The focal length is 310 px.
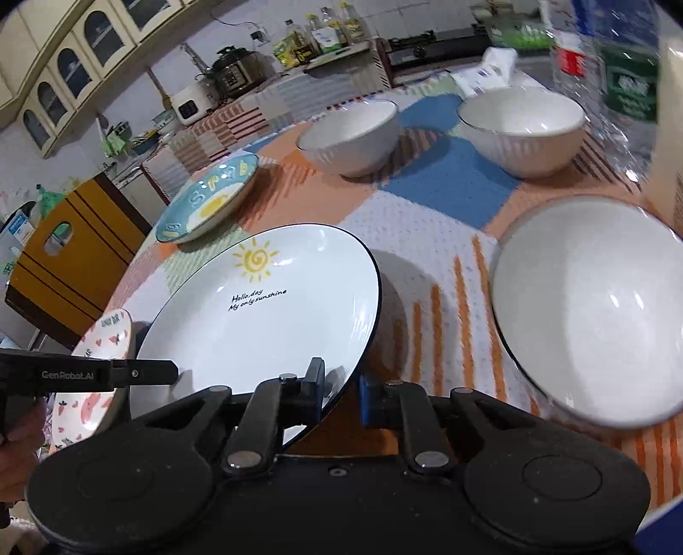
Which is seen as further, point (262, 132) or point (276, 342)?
point (262, 132)

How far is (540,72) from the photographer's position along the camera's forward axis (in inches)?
11.99

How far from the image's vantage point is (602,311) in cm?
13.3

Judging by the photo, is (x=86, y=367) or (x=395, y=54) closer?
(x=86, y=367)

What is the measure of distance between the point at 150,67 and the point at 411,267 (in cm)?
212.0

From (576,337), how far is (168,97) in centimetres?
219.0

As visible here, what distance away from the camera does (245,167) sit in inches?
18.75

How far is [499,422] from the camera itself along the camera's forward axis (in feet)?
0.24

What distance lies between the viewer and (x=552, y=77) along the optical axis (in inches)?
11.88

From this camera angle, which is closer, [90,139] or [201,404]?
[201,404]

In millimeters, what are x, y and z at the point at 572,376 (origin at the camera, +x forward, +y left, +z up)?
(130, -123, -42)

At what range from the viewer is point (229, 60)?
3.915 ft

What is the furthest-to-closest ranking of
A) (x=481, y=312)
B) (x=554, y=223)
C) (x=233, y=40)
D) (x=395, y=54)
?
(x=233, y=40) > (x=395, y=54) > (x=481, y=312) > (x=554, y=223)

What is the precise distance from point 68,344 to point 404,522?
0.75m

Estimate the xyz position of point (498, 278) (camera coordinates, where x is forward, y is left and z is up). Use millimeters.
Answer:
(128, -71, 8)

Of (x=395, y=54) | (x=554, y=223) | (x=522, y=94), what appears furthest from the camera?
(x=395, y=54)

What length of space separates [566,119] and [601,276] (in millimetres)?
173

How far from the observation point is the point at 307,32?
1176 millimetres

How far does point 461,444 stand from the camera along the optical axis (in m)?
0.07

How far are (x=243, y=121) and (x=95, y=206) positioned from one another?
0.88 meters

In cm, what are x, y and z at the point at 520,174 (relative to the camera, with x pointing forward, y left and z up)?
(22.9, -15.9, 10.6)

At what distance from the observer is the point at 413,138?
35.8 cm

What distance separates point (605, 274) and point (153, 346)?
0.32 meters
